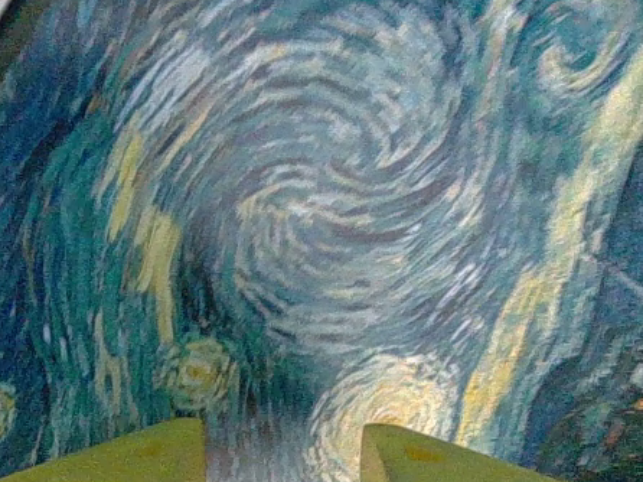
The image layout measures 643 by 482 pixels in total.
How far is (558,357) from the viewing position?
0.376ft

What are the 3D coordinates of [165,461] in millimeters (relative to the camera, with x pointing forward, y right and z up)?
(73, -21, -29)

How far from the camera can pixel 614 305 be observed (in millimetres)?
116

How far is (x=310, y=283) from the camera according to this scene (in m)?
0.090

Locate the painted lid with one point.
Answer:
(317, 189)

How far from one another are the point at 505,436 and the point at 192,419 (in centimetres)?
6.6

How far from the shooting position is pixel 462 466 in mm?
74

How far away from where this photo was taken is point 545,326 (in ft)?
0.365

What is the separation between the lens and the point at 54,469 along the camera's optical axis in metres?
0.069

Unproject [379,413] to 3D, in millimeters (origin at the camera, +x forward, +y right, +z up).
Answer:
(105, 11, -32)

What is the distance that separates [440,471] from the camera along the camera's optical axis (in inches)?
2.88

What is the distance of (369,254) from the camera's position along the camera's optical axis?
0.302 ft
